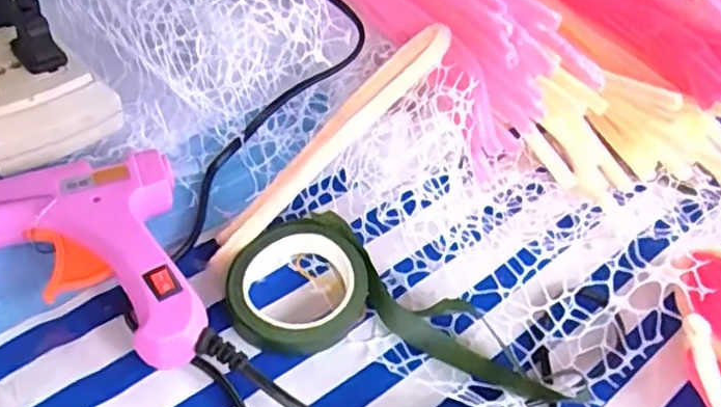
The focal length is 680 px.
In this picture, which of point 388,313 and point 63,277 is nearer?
point 63,277

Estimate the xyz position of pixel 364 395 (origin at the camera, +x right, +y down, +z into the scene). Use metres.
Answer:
(0.002, 0.078, 0.278)

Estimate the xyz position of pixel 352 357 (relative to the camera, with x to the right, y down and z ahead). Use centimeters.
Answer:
(-0.4, 6.5, 28.7)

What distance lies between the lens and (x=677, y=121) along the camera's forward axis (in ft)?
1.132

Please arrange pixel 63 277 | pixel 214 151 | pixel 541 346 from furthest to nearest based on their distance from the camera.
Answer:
1. pixel 214 151
2. pixel 541 346
3. pixel 63 277

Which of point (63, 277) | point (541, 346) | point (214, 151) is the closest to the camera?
point (63, 277)

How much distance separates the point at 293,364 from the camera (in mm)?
280

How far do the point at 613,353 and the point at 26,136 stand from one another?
277 millimetres

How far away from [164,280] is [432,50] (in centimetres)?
15.7

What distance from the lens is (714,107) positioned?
338 millimetres

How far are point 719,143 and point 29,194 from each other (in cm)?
32.4

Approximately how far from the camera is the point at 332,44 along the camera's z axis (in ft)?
1.112

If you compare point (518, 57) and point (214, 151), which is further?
point (214, 151)

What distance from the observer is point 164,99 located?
0.349 metres

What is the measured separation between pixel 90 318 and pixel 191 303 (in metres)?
0.051

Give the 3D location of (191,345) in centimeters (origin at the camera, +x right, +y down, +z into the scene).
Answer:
(-6.3, 5.3, 25.2)

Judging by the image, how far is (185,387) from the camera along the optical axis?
0.263 meters

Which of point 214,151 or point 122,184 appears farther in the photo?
point 214,151

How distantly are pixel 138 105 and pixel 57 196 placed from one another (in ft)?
0.280

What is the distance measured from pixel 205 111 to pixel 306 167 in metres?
0.073

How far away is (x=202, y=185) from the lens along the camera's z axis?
332mm

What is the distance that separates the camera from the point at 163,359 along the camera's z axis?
25.7 centimetres

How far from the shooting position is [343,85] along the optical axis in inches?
13.44
